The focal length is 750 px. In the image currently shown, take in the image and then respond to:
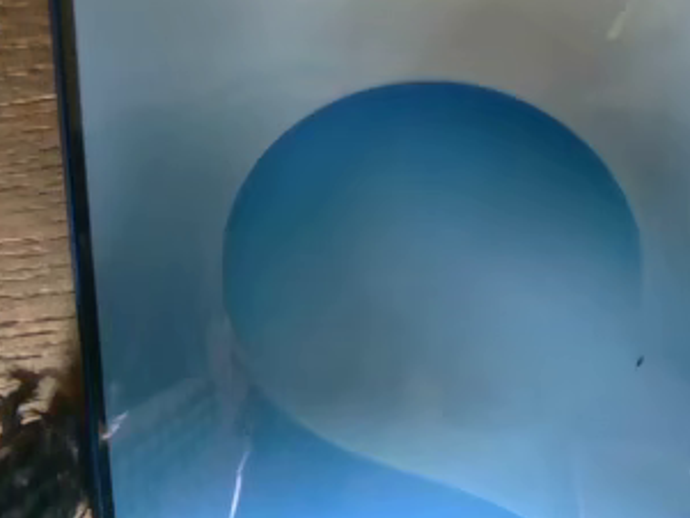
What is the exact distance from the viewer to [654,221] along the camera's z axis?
0.073m

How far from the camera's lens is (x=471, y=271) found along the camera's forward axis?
7.8 cm

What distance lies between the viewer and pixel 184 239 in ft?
0.266

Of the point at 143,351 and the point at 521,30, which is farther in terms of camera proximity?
the point at 143,351

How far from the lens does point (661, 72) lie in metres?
0.067

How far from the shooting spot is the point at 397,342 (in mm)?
83

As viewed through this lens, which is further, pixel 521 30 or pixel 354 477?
pixel 354 477

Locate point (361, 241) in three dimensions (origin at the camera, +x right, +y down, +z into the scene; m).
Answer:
(0.002, -0.002, 0.078)

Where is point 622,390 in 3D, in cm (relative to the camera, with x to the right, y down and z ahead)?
(3.1, 1.5, 8.2)

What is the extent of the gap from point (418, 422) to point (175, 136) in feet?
0.135

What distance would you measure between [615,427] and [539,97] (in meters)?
0.040

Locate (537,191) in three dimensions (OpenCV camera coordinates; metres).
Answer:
(0.020, -0.007, 0.073)

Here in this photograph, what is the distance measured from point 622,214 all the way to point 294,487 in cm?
5.0

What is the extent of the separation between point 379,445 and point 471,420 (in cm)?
1.1

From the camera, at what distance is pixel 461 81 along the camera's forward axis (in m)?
0.070

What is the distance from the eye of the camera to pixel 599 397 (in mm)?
83

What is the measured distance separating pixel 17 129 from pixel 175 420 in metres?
0.037

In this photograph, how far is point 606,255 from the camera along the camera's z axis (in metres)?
0.075

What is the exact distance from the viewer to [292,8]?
6.9 centimetres
